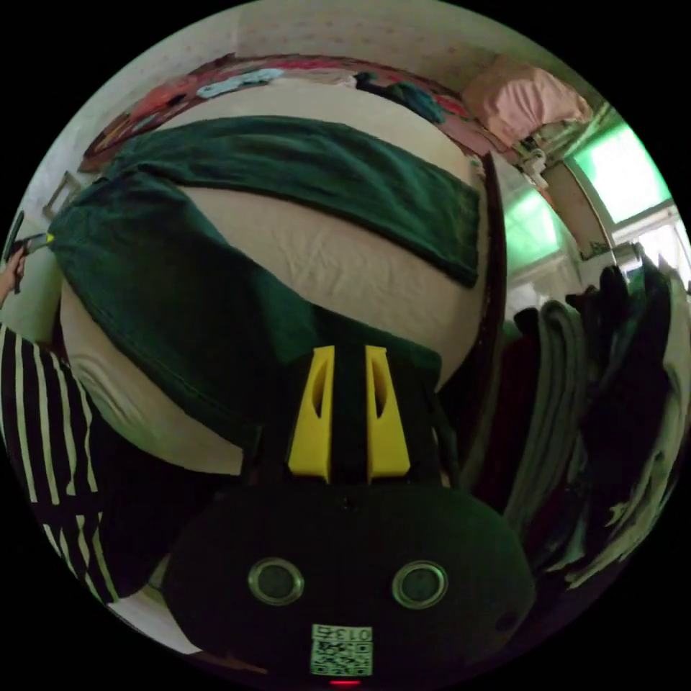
Q1. If I'm looking through this camera, how far away is the spot at pixel x=487, y=201 (m)? Roughly is fine.
A1. 0.32

Q2. If I'm looking through this camera, how far away is the spot at pixel x=460, y=365 (m)? Roughly is fine.
A2. 0.24

Q3. If I'm looking through this camera, how far away is the spot at pixel x=464, y=337 (m)? Roughly is fine.
A3. 0.25

Q4. If I'm looking through this camera, how far away is the spot at pixel x=339, y=517 (m)? Roughly is fine.
A4. 0.04

Q5. If I'm looking through this camera, how far away is the spot at pixel x=365, y=326 (m)? Roughly is fine.
A5. 0.22

